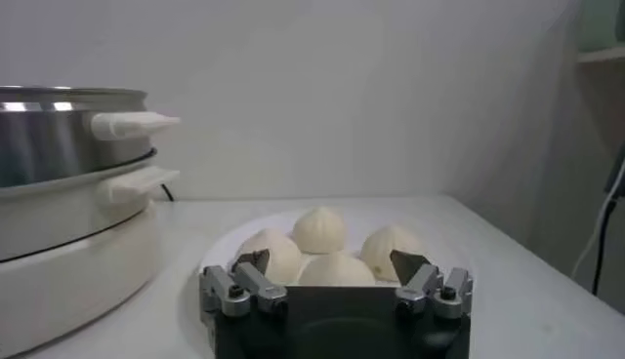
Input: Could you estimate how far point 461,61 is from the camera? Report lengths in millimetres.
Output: 637 millimetres
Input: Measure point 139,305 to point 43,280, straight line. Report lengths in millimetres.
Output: 106 millimetres
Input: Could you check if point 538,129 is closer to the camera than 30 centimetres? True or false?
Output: False
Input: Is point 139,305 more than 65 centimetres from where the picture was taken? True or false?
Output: False
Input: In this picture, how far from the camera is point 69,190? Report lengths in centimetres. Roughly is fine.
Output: 28 centimetres
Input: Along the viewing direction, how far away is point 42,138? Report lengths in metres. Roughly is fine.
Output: 0.26 metres
